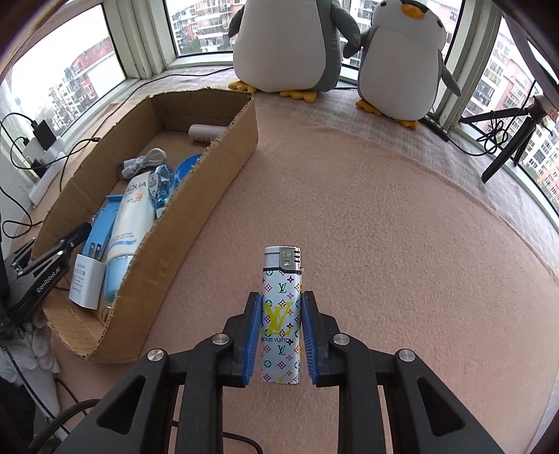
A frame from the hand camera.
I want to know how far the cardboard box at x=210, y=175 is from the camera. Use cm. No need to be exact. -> 15 centimetres
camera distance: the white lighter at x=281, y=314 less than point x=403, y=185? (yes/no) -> Yes
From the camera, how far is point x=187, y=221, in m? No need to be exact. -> 0.15 metres
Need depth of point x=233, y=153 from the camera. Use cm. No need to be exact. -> 17 centimetres
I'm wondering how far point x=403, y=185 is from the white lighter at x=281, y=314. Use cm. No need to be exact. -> 19 centimetres
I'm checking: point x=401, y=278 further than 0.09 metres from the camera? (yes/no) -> Yes
